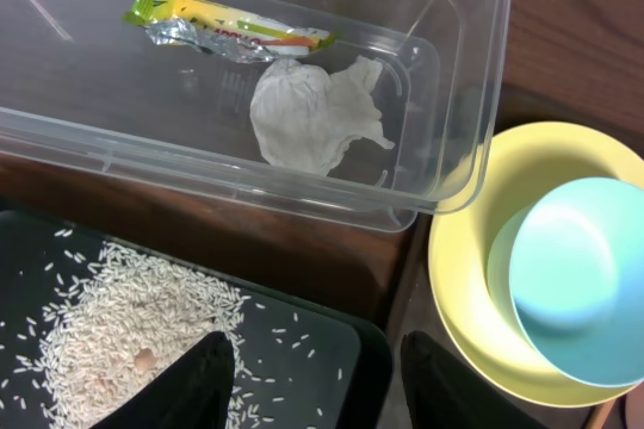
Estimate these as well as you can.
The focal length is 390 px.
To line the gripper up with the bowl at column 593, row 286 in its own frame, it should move 19.7 centimeters right and 9.1 centimeters down.
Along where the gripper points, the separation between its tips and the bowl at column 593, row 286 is 15.0 centimeters.
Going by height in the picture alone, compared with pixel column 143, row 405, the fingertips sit higher.
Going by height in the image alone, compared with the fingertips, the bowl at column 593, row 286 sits higher.
